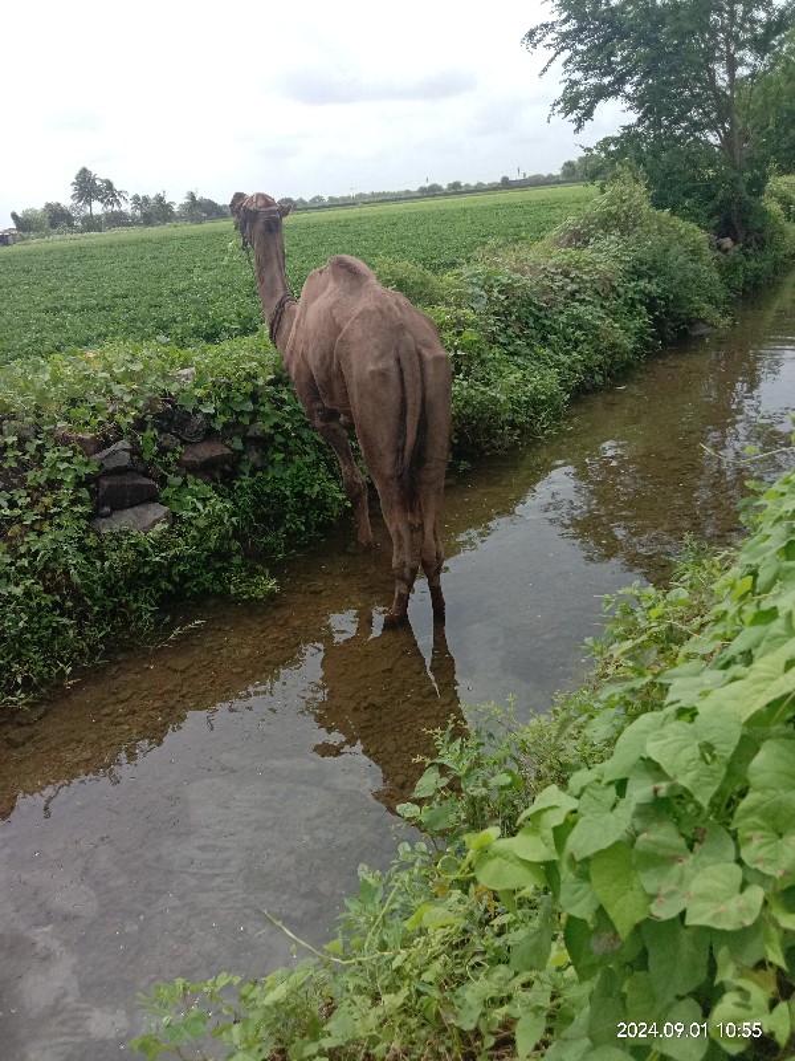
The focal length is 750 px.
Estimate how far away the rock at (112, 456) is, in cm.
584.0
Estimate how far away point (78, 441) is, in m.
5.812
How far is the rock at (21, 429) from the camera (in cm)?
572.3
